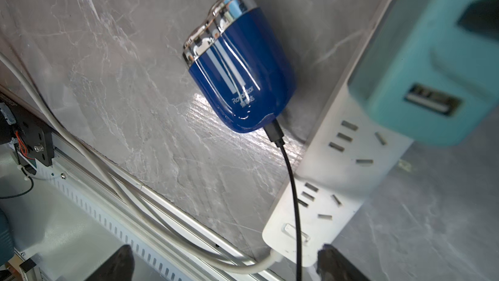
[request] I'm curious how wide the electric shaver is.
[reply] ~52 mm
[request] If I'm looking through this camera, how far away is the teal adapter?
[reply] ~52 mm
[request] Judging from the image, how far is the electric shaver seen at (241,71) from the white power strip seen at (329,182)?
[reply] ~79 mm
